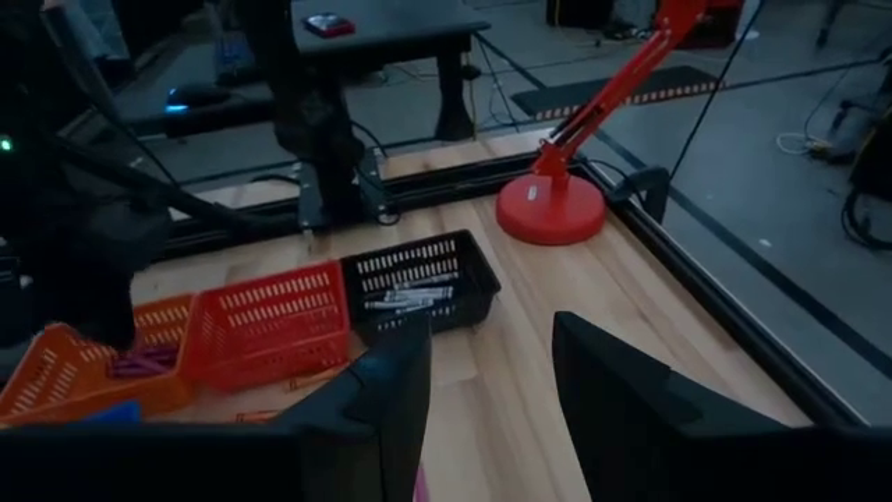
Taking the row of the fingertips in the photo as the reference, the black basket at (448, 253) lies above it.
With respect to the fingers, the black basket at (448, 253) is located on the left.
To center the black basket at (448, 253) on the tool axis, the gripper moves 1 cm to the left and 13 cm down.
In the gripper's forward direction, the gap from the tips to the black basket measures 40 cm.
